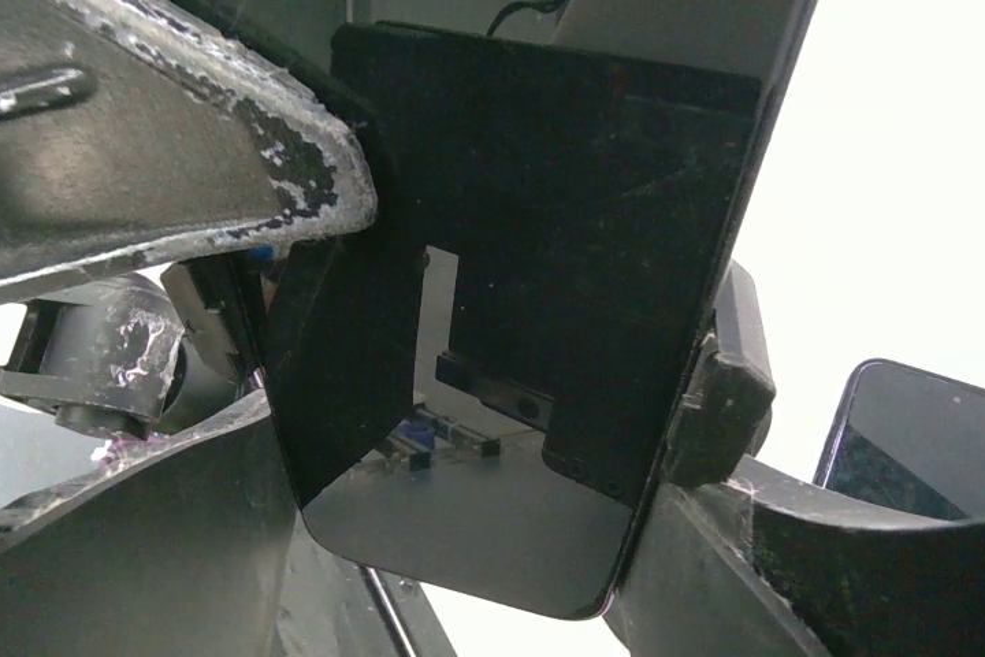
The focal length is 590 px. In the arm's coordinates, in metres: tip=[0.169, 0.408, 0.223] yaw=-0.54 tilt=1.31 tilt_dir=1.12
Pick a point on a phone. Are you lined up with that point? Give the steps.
Phone: pixel (924, 455)
Where the gripper would land if lowered straight down: (452, 398)
Error right in the picture ≈ 0.173 m
Error up in the picture ≈ 0.015 m (measured parallel to the ground, though from here the point appears below the landing spot)
Picture right, in the arm's axes = (cos(yaw), sin(yaw)) = (cos(-0.54), sin(-0.54)) = (0.858, -0.514)
Picture up, in the arm's axes = (-sin(yaw), cos(yaw)) = (0.514, 0.858)
Move = error right · picture right + error up · picture up = 0.173 · (0.858, -0.514) + 0.015 · (0.514, 0.858) = (0.156, -0.076) m
New position = tip + move = (0.169, 0.408) + (0.156, -0.076) = (0.325, 0.332) m
Distance to move = √(0.156² + (-0.076)²) = 0.174 m
Lined up (within 0.02 m)? 0.174 ≥ 0.02, so no
